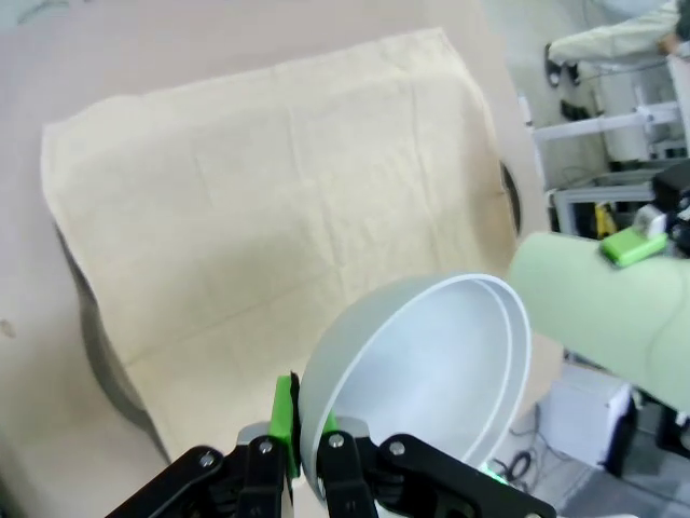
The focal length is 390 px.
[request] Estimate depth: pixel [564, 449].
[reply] Approximately 1797 mm.
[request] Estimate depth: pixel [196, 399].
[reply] Approximately 281 mm.
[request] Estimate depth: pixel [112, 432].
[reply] Approximately 263 mm.
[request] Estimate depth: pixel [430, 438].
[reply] Approximately 166 mm.
